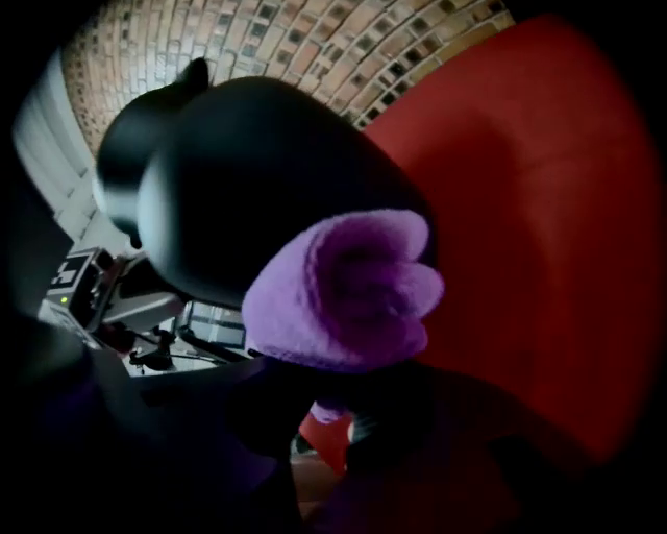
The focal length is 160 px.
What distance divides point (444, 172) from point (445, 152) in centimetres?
2.8

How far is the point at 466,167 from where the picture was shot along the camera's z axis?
9.9 centimetres

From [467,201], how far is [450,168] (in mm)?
44

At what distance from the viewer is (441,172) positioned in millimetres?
121

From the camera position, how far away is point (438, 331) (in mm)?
93

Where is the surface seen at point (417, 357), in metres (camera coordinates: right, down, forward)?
(0.063, 0.069, 0.097)

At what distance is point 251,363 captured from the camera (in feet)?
0.209

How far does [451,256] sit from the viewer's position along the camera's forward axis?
0.100 m

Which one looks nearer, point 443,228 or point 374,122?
point 443,228

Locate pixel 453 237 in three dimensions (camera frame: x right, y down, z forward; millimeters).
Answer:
(93, -20, 102)

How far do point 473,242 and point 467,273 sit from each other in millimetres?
23

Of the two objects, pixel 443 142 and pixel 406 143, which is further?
pixel 406 143

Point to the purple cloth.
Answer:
[350,292]

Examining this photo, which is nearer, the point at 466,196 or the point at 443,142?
the point at 466,196

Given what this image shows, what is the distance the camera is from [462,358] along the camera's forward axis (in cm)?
7.3

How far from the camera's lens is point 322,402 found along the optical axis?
0.291 ft

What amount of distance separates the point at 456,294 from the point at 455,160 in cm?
12.4

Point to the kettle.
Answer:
[241, 176]

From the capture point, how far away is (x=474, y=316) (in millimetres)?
76
